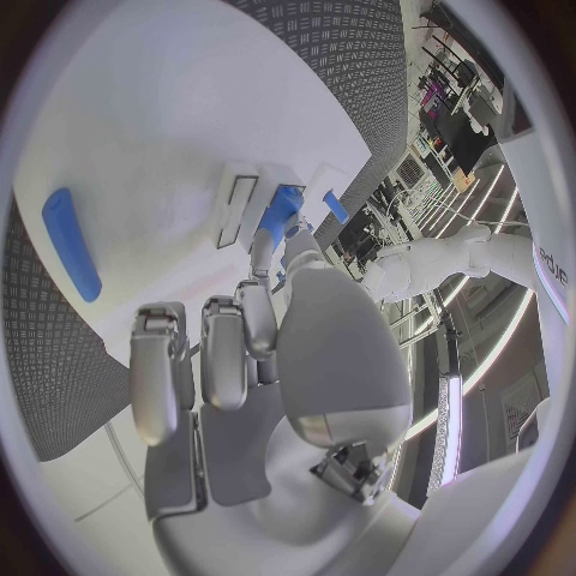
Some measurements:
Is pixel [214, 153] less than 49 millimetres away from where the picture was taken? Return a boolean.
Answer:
false
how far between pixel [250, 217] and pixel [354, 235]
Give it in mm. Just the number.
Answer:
1757
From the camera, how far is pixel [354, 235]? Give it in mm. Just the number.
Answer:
1628
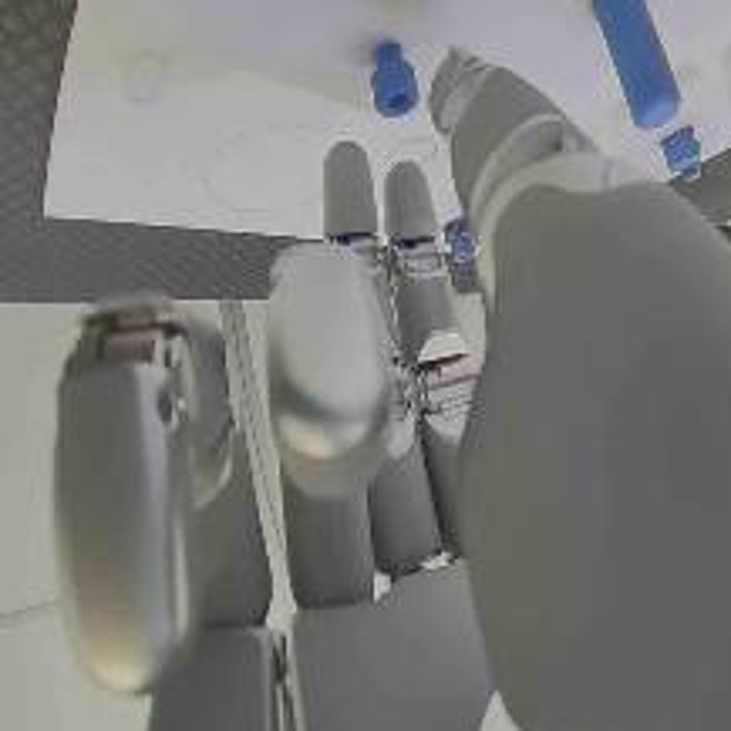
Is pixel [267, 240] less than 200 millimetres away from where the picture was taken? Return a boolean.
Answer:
false
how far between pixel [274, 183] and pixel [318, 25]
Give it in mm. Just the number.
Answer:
91
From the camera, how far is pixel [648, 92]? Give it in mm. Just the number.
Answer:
100
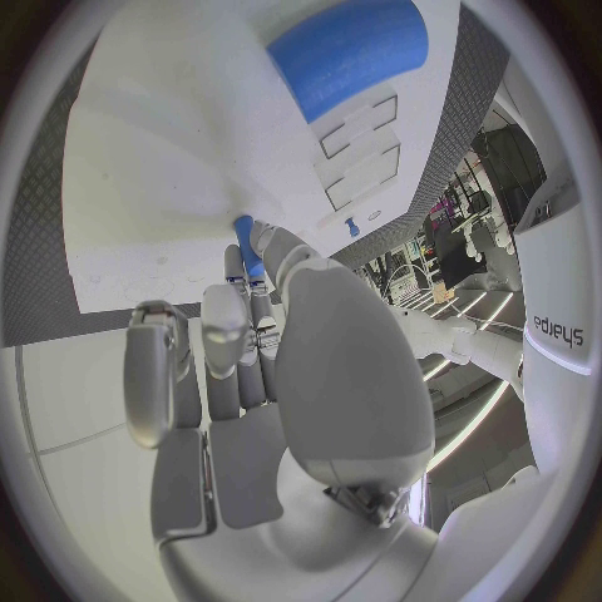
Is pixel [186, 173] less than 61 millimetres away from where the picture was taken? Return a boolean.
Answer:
false
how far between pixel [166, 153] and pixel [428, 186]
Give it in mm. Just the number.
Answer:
353
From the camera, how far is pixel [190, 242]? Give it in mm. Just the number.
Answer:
133
